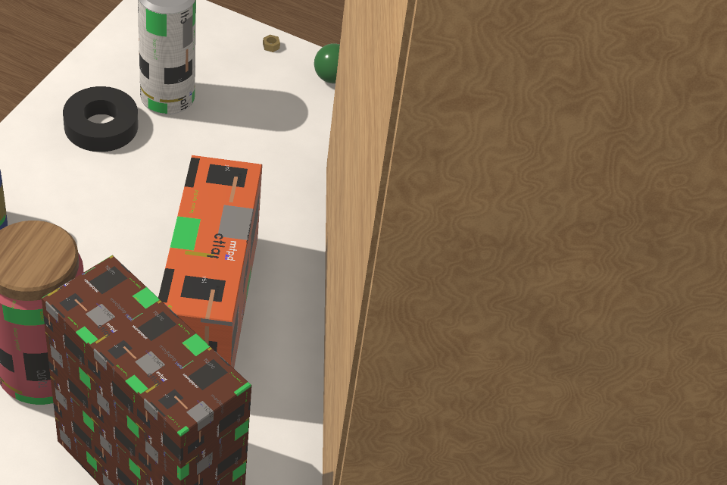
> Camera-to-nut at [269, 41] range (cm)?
About 148.0 cm.
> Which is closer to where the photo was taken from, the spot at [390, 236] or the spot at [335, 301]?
Closer: the spot at [390, 236]
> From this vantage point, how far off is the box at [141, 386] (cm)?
Close to 96.7 cm.
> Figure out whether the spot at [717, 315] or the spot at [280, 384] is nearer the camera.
The spot at [717, 315] is in front.
